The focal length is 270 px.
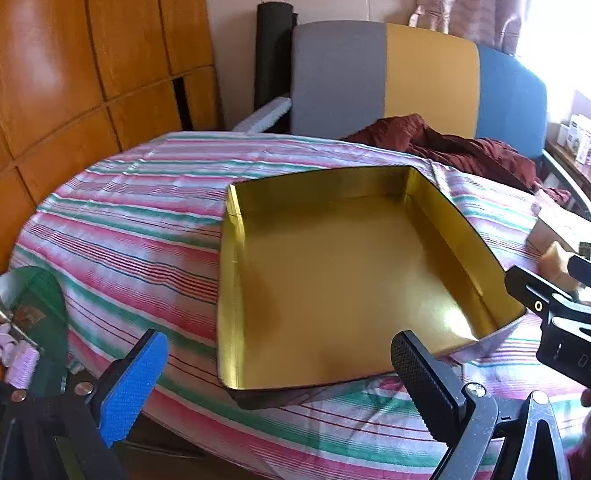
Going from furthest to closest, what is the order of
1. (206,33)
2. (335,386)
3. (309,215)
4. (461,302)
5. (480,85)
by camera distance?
1. (206,33)
2. (480,85)
3. (309,215)
4. (461,302)
5. (335,386)

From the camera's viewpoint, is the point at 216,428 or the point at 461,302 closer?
the point at 216,428

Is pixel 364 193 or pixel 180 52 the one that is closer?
pixel 364 193

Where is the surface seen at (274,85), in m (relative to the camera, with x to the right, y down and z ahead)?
(-0.080, -0.680, 1.040)

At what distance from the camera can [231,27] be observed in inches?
41.26

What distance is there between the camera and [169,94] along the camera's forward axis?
94.1 centimetres

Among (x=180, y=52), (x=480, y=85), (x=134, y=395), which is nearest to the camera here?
(x=134, y=395)

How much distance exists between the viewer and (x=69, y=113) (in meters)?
0.520

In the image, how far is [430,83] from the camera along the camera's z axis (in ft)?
2.606

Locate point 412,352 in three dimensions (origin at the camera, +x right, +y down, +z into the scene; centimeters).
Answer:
(4.5, 4.2, 8.9)

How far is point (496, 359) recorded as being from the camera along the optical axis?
0.195 meters

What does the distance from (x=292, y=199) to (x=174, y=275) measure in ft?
0.633

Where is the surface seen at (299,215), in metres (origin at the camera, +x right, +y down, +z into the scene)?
(0.006, -0.033, 0.371)

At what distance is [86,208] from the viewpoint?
437 millimetres

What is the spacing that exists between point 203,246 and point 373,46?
982 millimetres

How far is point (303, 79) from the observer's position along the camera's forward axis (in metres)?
0.944

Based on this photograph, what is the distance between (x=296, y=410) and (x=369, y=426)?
0.061m

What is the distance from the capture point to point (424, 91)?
32.21 inches

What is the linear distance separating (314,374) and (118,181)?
577 millimetres

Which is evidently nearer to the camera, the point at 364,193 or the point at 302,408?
the point at 302,408

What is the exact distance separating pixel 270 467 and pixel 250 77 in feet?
4.969

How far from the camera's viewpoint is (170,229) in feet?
1.202

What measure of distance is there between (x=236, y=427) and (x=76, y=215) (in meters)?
0.523
